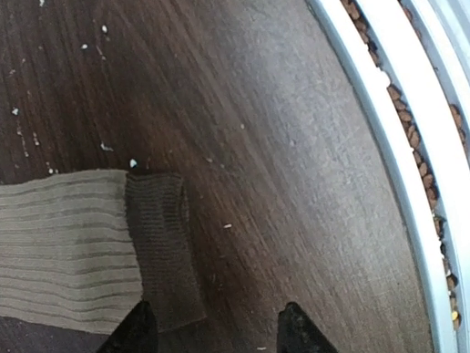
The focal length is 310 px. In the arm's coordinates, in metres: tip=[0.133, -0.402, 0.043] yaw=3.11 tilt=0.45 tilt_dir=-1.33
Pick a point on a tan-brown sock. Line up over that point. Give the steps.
Tan-brown sock: pixel (38, 250)
Spot straight below the gripper: (227, 279)
Gap right in the image ≈ -0.098 m
Gap up in the image ≈ 0.005 m
Image right, in the arm's axes = (cos(yaw), sin(yaw)) = (cos(3.11), sin(3.11)) = (-1.000, 0.032)
Image up, in the arm's axes = (-sin(yaw), cos(yaw)) = (-0.032, -1.000)
Move = gap right * image right + gap up * image up = -0.098 * (-1.000, 0.032) + 0.005 * (-0.032, -1.000) = (0.098, -0.008) m
New position = tip + move = (0.133, -0.402) + (0.098, -0.008) = (0.231, -0.410) m
Distance to move = sqrt(0.098^2 + (-0.008)^2) = 0.098 m
Lined up before moving (within 0.02 m)? 0.098 >= 0.02, so no
